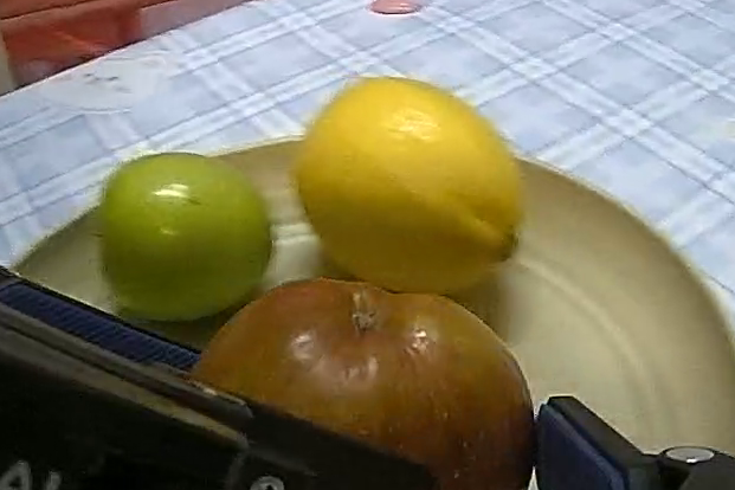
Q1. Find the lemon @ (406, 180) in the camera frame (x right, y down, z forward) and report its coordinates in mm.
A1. [14, -3, 207]

